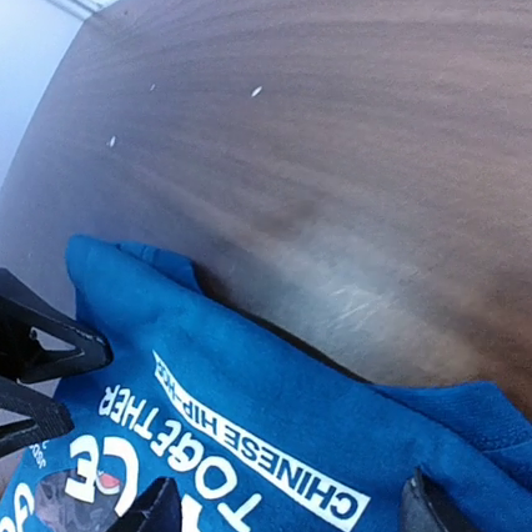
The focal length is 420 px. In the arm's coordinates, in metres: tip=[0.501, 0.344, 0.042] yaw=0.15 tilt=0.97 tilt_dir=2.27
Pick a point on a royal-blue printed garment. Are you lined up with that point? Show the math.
Royal-blue printed garment: pixel (290, 456)
Going straight down, the gripper lands at: (325, 494)
Offset right in the image ≈ -0.012 m
Offset up in the image ≈ 0.011 m
Image right, in the arm's axes = (cos(yaw), sin(yaw)) = (cos(0.15), sin(0.15)) = (0.989, 0.149)
Image up, in the arm's axes = (-sin(yaw), cos(yaw)) = (-0.149, 0.989)
Move = offset right · image right + offset up · image up = -0.012 · (0.989, 0.149) + 0.011 · (-0.149, 0.989) = (-0.014, 0.009) m
Target = tip + move = (0.501, 0.344) + (-0.014, 0.009) = (0.487, 0.353) m
Length of the move = √((-0.014)² + 0.009²) = 0.017 m
Lined up (within 0.02 m)? 0.017 < 0.02, so yes
